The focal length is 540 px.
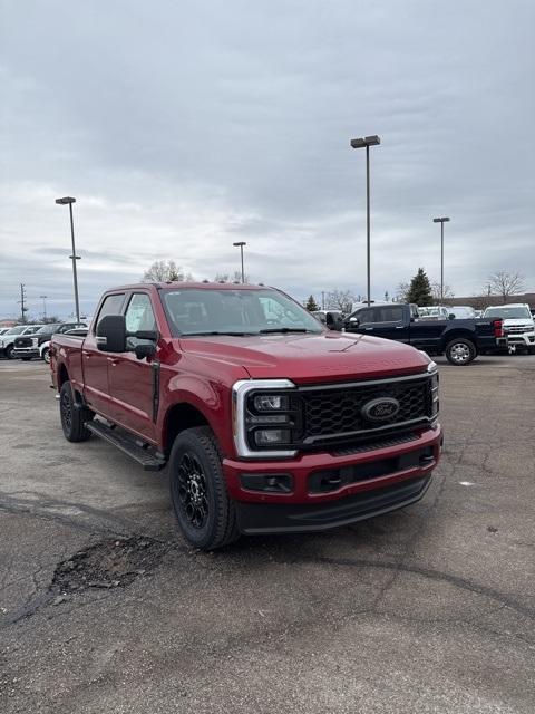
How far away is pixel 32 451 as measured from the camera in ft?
22.7

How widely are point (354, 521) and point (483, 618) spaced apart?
858 millimetres

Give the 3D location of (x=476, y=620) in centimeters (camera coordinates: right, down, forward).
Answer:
(110, 139, 285)

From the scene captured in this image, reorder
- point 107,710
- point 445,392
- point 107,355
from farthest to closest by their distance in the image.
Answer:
point 445,392 → point 107,355 → point 107,710

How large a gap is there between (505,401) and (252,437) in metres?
7.58

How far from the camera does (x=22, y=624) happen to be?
2.93m

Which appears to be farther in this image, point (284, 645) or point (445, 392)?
point (445, 392)

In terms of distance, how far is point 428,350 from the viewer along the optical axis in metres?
16.1

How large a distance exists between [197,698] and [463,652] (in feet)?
4.17

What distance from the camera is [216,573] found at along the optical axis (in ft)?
11.2

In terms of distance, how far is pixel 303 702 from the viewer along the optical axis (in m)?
2.29

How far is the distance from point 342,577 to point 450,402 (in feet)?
22.0

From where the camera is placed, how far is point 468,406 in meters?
9.02

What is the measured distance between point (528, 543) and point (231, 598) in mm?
2118

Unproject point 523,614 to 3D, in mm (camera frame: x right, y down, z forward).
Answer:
(1371, 1377, 2898)

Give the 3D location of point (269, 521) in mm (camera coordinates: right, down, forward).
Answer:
(10, 995, 3273)

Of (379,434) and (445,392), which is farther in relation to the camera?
(445,392)

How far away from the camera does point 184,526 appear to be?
12.6ft

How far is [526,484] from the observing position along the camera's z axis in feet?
16.4

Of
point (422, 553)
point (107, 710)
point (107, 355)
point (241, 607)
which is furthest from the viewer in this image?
point (107, 355)

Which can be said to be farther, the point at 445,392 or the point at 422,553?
the point at 445,392

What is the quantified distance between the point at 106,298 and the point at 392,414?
3839 mm

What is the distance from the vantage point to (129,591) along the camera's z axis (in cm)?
324
